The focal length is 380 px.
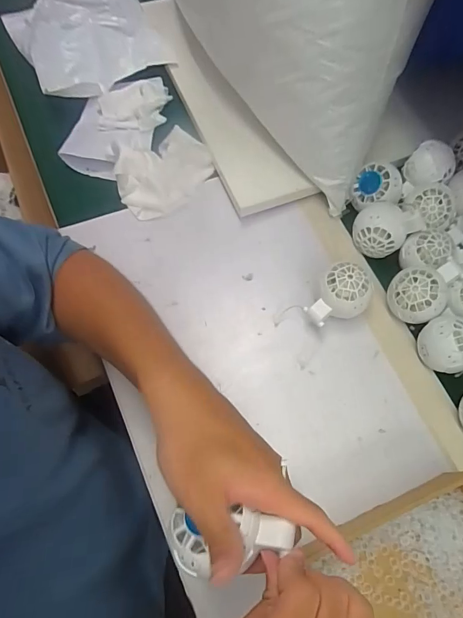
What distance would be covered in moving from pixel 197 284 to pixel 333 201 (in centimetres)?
20.0

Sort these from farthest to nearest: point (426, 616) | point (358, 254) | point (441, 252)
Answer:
point (358, 254), point (441, 252), point (426, 616)

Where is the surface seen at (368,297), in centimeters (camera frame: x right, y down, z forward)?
(15.4, -0.7, 41.6)

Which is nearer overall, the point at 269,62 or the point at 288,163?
the point at 269,62

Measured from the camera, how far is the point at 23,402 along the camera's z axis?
306 mm

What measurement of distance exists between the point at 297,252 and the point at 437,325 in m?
0.187

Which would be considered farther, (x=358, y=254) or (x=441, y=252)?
(x=358, y=254)

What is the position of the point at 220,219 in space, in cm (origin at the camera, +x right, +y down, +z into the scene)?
(-0.8, -10.7, 52.1)

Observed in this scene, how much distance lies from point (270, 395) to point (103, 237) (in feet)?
0.932

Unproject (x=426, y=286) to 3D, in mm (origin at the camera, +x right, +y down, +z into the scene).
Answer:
(211, -20, 400)

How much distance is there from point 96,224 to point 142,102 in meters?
0.176

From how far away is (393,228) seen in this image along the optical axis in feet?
1.455

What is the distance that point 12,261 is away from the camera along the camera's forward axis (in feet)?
1.076

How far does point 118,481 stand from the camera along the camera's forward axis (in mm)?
406

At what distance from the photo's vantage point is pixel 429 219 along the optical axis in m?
0.459

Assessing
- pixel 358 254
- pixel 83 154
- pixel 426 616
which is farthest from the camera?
pixel 83 154

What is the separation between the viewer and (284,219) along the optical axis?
50.8 centimetres

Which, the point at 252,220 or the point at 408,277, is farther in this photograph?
the point at 252,220

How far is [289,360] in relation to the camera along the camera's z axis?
1.433 feet

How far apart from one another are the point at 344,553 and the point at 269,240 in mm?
367

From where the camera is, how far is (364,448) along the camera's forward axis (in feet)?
1.264

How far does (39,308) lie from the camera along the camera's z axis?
0.353 meters

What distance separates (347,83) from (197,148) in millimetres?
211
